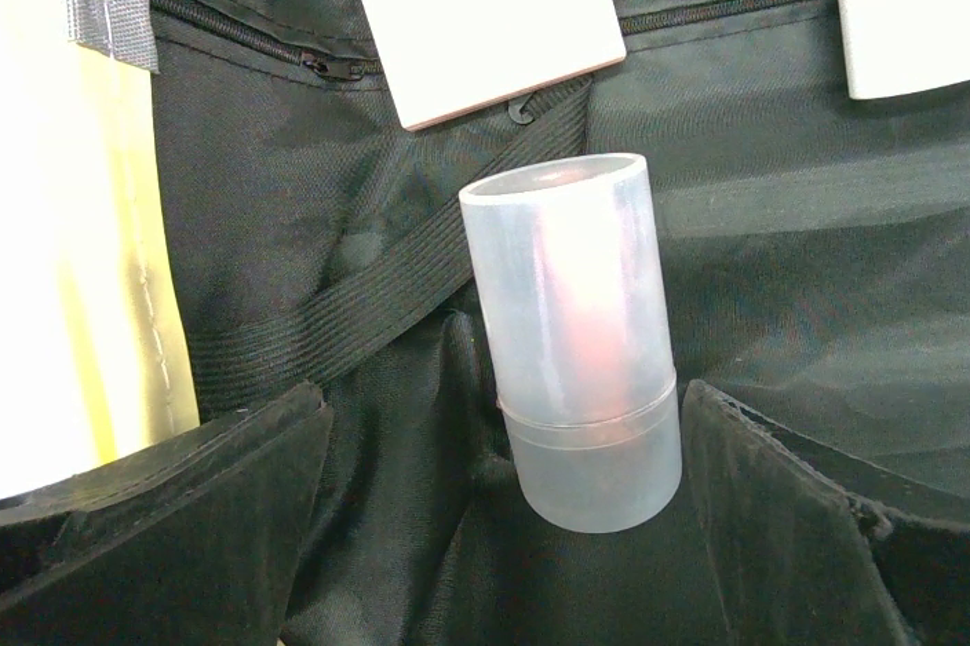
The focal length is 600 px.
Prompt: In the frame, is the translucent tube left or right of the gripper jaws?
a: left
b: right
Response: b

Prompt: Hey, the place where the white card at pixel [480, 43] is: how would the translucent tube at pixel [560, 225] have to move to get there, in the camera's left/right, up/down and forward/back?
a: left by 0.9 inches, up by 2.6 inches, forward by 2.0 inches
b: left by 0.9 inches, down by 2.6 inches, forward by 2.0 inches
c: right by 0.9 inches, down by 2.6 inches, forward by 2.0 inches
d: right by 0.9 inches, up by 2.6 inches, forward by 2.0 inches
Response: a

